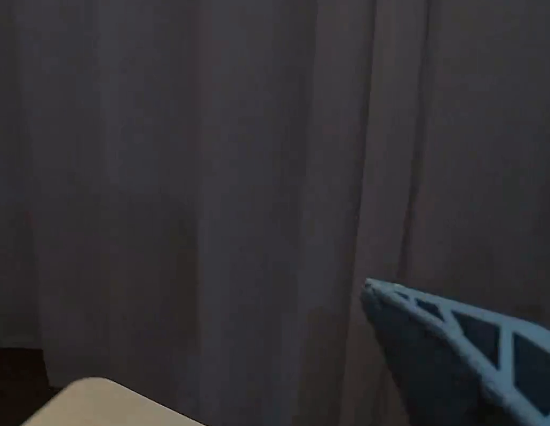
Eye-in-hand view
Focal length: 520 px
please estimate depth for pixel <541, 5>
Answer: Approximately 23.2 inches.
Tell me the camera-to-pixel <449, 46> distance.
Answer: Looks like 25.6 inches.
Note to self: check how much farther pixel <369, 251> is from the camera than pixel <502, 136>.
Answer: Pixel <369, 251> is 4.7 inches farther back.
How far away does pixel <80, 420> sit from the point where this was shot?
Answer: 11.2 inches, roughly.
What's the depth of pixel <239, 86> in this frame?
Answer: I'd estimate 30.7 inches.
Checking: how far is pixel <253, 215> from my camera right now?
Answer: 33.7 inches.
